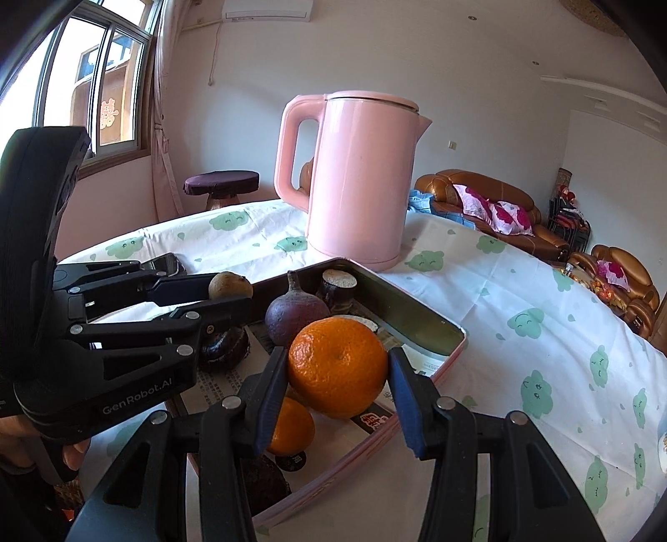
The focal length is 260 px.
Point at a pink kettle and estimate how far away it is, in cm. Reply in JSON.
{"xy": [369, 134], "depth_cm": 24.7}
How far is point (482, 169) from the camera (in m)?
2.515
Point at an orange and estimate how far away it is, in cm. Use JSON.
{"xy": [337, 367], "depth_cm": 10.1}
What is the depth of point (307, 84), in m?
1.747
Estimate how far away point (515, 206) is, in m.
2.344
